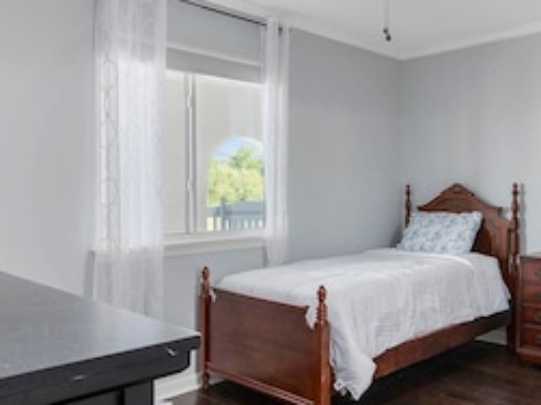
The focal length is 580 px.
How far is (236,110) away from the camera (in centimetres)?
398

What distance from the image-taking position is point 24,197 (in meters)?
3.04

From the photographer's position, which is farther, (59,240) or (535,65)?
(535,65)

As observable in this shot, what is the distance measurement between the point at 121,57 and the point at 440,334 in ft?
7.74

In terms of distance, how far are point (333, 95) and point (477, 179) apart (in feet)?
4.25

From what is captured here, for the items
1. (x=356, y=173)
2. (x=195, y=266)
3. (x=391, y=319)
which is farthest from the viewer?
(x=356, y=173)

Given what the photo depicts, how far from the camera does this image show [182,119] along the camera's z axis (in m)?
3.72

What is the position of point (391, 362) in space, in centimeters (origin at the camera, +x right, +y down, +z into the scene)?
(66, 85, 303)

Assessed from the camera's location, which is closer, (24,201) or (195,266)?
(24,201)

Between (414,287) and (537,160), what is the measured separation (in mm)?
1559

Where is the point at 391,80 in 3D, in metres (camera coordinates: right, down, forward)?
(1.07, -1.05, 4.91)

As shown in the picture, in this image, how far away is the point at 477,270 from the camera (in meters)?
3.74

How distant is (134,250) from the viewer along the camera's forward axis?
10.7 feet

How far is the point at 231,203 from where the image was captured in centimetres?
398

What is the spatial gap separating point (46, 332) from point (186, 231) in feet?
9.80

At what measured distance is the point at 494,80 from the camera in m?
4.24

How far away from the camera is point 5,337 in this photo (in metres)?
0.78

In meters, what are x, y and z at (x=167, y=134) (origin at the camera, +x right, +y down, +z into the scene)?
(-0.58, -0.41, 3.66)

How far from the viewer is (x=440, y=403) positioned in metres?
3.05

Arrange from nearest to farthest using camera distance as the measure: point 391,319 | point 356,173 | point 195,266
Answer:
point 391,319 → point 195,266 → point 356,173

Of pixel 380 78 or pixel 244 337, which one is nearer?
pixel 244 337

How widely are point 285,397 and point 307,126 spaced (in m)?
2.01

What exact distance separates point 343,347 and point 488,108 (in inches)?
96.8
